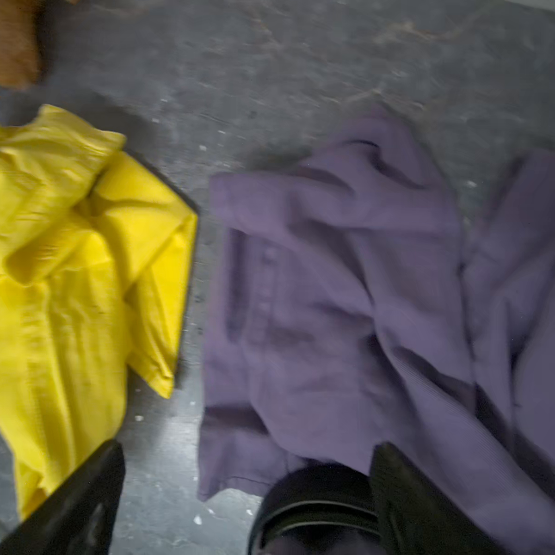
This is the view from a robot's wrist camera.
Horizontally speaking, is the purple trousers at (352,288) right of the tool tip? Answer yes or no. Yes
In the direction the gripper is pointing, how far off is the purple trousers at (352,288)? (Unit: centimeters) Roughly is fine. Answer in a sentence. Measured along the approach axis, the fingertips are short of the purple trousers at (352,288) by 17 centimeters.
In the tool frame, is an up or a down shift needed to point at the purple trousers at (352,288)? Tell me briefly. It's down.
